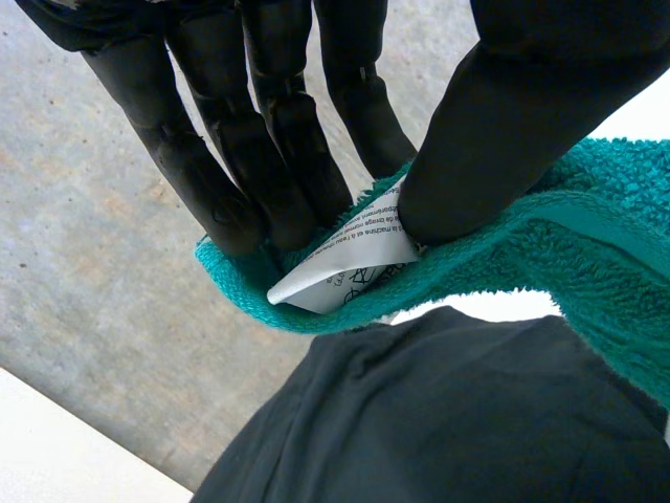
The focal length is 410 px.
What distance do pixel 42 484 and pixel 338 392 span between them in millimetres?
486

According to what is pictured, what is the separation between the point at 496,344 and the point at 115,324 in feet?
1.691

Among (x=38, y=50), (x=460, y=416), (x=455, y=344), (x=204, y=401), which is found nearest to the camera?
(x=460, y=416)

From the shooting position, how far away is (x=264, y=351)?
0.654 m

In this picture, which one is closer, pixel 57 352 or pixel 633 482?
pixel 633 482

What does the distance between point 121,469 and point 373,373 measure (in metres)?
0.492

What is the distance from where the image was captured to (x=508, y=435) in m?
0.278

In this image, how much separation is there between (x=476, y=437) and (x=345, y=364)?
12.1cm

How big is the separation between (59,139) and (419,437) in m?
0.567

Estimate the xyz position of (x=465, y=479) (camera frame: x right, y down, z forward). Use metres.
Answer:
(0.081, 0.141, 0.257)

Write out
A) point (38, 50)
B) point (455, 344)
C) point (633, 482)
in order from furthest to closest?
point (38, 50) > point (455, 344) > point (633, 482)

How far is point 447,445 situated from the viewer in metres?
0.280

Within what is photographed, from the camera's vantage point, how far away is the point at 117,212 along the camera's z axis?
22.39 inches

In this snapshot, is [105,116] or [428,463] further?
[105,116]

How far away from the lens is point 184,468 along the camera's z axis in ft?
2.135

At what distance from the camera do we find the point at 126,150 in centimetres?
56.1

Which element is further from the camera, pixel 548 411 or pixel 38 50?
pixel 38 50

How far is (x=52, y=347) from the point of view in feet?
1.883

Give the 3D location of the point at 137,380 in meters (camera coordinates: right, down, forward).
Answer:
(-0.297, 0.188, 0.611)

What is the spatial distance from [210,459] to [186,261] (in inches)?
12.74

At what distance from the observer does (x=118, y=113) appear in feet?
1.822

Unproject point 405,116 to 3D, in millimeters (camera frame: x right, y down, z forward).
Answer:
(114, -225, 669)

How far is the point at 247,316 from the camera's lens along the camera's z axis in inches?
25.18
